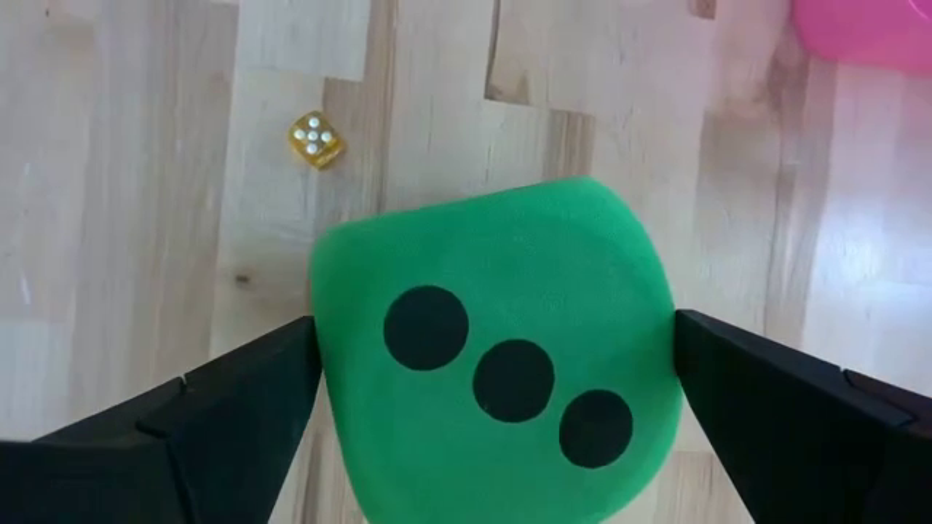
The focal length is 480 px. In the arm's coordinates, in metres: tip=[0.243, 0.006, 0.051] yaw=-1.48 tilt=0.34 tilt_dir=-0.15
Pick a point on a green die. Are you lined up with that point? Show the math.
Green die: at (492, 304)
Where the gripper would land: (510, 340)
Gap right in the image ≈ -0.005 m
Gap up in the image ≈ 0.010 m
Image right, in the arm's axes = (cos(yaw), sin(yaw)) = (cos(-1.48), sin(-1.48)) = (0.091, -0.996)
Image up, in the arm's axes = (-sin(yaw), cos(yaw)) = (0.996, 0.091)
Move = gap right × image right + gap up × image up = -0.005 × (0.091, -0.996) + 0.010 × (0.996, 0.091) = (0.010, 0.006) m
Goal = tip + move = (0.243, 0.006) + (0.010, 0.006) = (0.253, 0.012) m
Distance to move = √(0.010² + 0.006²) = 0.012 m
Lined up (within 0.02 m)? 0.012 < 0.02, so yes
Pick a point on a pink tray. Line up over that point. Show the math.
Pink tray: at (859, 31)
Where the gripper would land: (510, 340)
Gap right in the image ≈ 0.144 m
Gap up in the image ≈ 0.102 m
Image right, in the arm's axes = (cos(yaw), sin(yaw)) = (cos(-1.48), sin(-1.48)) = (0.091, -0.996)
Image up, in the arm's axes = (-sin(yaw), cos(yaw)) = (0.996, 0.091)
Move = gap right × image right + gap up × image up = 0.144 × (0.091, -0.996) + 0.102 × (0.996, 0.091) = (0.115, -0.134) m
Goal = tip + move = (0.243, 0.006) + (0.115, -0.134) = (0.358, -0.128) m
Distance to move = √(0.115² + (-0.134)²) = 0.177 m
Lined up before moving (within 0.02 m)? 0.177 ≥ 0.02, so no
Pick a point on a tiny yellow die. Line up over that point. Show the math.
Tiny yellow die: at (315, 140)
Where the gripper would land: (510, 340)
Gap right in the image ≈ -0.055 m
Gap up in the image ≈ 0.056 m
Image right, in the arm's axes = (cos(yaw), sin(yaw)) = (cos(-1.48), sin(-1.48)) = (0.091, -0.996)
Image up, in the arm's axes = (-sin(yaw), cos(yaw)) = (0.996, 0.091)
Move = gap right × image right + gap up × image up = -0.055 × (0.091, -0.996) + 0.056 × (0.996, 0.091) = (0.051, 0.060) m
Goal = tip + move = (0.243, 0.006) + (0.051, 0.060) = (0.294, 0.066) m
Distance to move = √(0.051² + 0.060²) = 0.079 m
Lined up before moving (within 0.02 m)? 0.079 ≥ 0.02, so no
